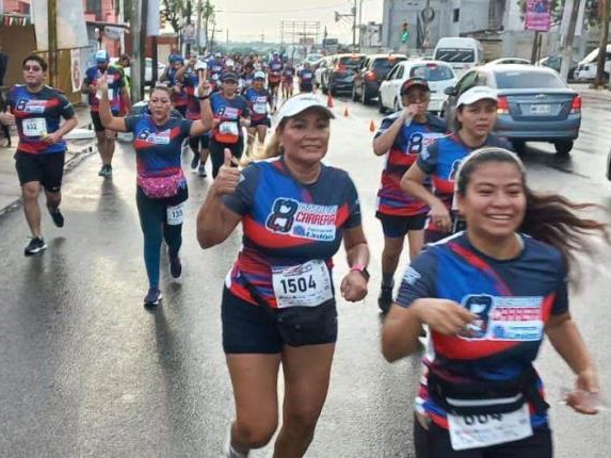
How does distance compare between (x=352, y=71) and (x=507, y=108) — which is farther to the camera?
(x=352, y=71)

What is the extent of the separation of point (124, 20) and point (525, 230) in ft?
220

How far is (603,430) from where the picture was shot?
4.65 meters

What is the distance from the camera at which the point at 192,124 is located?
7.02 metres

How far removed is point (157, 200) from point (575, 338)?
448cm

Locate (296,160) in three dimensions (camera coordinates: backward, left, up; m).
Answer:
(-3.52, 0.03, 0.28)

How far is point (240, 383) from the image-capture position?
348cm

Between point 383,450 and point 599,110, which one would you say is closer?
point 383,450

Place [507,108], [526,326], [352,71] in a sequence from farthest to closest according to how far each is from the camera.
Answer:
[352,71]
[507,108]
[526,326]

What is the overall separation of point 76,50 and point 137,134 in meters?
22.6

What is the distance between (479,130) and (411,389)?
5.19 feet

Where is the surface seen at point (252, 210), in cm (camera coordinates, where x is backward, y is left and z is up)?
(-347, 21, 7)

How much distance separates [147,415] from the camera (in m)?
4.69

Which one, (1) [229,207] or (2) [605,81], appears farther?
(2) [605,81]

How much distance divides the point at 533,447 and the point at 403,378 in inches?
102

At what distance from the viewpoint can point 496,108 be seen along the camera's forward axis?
5260mm

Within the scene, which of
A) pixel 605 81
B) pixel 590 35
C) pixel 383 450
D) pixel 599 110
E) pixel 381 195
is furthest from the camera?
pixel 590 35

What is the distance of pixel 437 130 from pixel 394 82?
19.8 m

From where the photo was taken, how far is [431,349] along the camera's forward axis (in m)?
2.83

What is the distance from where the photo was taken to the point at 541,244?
2.90 meters

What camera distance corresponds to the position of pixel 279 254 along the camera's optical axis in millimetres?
3491

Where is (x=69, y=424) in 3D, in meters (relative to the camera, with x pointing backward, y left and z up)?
(-4.55, 1.24, -1.03)

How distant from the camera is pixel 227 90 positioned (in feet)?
38.6
